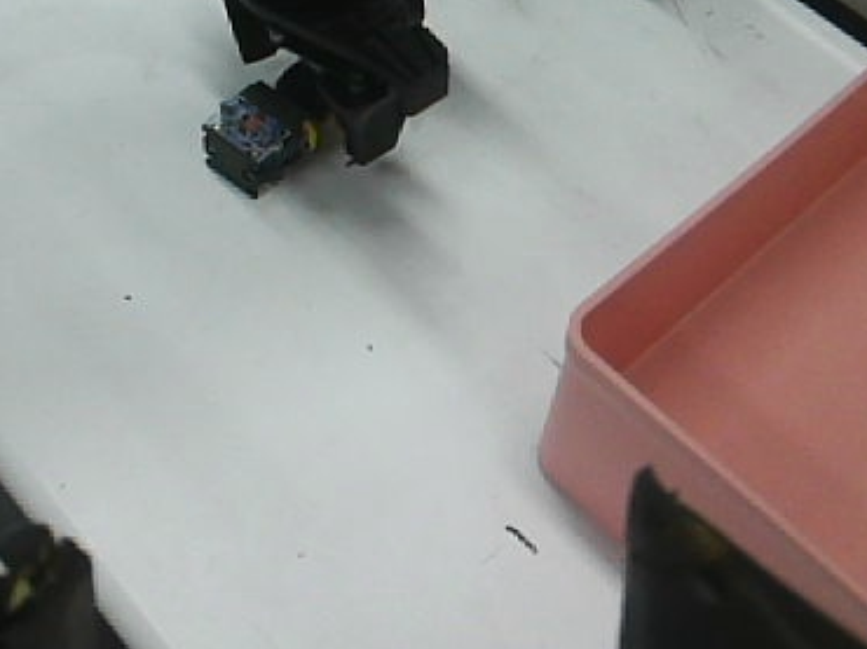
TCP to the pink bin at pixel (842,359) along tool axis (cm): 36
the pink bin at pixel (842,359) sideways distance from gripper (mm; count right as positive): 214
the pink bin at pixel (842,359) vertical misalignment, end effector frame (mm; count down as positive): 133
